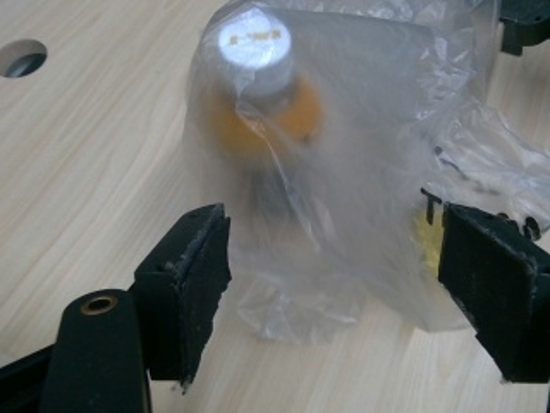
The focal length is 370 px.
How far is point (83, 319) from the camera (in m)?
0.062
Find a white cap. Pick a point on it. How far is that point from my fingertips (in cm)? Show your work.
Where the fingertips would meet: at (334, 231), depth ≈ 11.4 cm
White cap: at (253, 40), depth ≈ 14.7 cm
Ahead = object depth - fingertip depth = 14.7 - 11.4 = 3.3 cm
Right of the fingertips ≈ -2.9 cm
Down from the fingertips ≈ -7.3 cm
Straight-line distance = √(ahead² + right² + down²) = √(3.3² + (-2.9)² + (-7.3)²) = 8.5 cm
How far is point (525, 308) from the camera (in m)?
0.070
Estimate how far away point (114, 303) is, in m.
0.065
